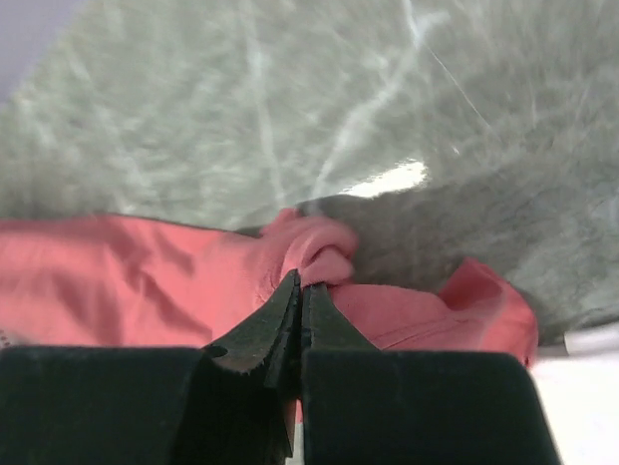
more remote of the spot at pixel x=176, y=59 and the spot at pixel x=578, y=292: The spot at pixel x=176, y=59.
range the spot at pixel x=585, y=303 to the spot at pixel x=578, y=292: 0.7 centimeters.
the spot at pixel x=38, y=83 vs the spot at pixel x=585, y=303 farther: The spot at pixel x=38, y=83.
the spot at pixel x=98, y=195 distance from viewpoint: 42.2 centimeters.
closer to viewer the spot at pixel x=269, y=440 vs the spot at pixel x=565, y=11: The spot at pixel x=269, y=440.
